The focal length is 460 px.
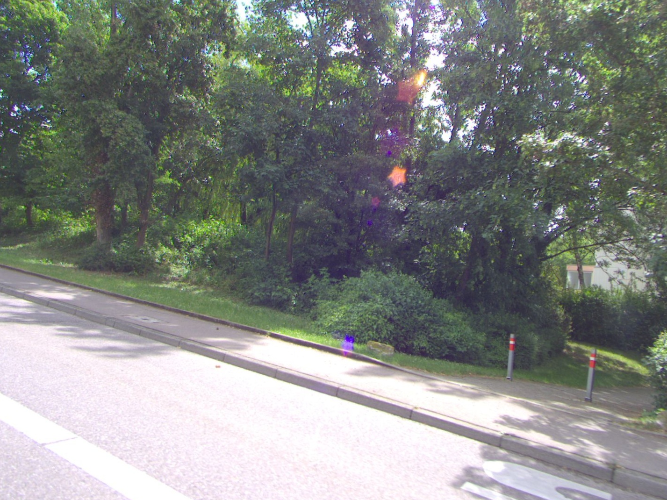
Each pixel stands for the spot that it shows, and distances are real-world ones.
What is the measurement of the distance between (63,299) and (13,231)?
2156 centimetres

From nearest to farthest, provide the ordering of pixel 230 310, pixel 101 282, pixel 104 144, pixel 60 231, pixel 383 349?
pixel 383 349, pixel 230 310, pixel 101 282, pixel 104 144, pixel 60 231

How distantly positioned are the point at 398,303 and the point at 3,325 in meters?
7.40

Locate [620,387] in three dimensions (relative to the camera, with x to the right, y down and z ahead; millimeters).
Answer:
(9190, 4224, 14171)

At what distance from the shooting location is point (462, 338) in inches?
427

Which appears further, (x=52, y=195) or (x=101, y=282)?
(x=52, y=195)

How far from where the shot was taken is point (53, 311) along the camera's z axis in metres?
9.10

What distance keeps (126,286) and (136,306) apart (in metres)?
3.56

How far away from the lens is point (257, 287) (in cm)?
1574

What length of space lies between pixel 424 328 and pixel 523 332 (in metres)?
4.68

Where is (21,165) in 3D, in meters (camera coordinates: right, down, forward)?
(-16.62, -4.31, 25.68)

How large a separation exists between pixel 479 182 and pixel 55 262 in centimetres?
1674

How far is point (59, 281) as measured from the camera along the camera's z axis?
13.1 metres

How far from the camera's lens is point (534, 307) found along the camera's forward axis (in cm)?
1542

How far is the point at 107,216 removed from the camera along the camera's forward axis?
58.2 ft

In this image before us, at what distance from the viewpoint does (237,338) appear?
830 cm

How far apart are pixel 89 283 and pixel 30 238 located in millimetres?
16572

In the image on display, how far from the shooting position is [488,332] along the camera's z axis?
1289cm

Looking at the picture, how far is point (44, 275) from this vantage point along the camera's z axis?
1386 centimetres

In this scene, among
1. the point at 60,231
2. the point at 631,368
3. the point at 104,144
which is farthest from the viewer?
the point at 60,231

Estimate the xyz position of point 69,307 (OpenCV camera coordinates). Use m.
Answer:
(-5.13, 1.09, 9.20)

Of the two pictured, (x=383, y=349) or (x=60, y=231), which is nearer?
(x=383, y=349)

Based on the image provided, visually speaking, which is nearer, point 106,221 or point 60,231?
point 106,221
